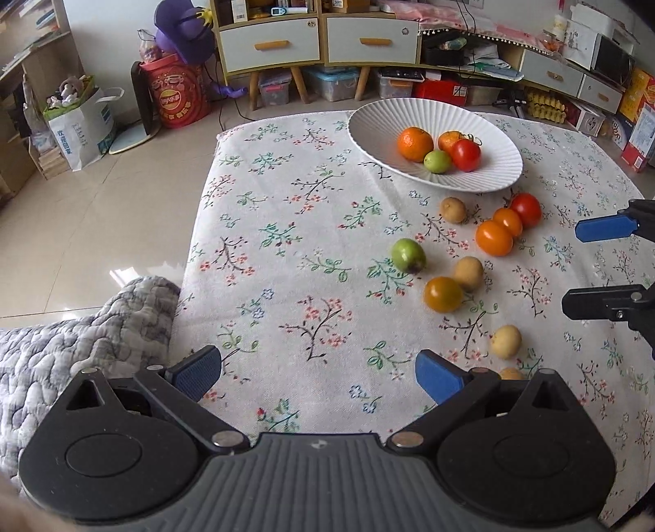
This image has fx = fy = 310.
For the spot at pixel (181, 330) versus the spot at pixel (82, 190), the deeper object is the spot at pixel (82, 190).
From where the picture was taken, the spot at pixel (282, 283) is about 24.7 centimeters away.
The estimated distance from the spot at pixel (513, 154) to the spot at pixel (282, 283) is 30.0 centimeters.
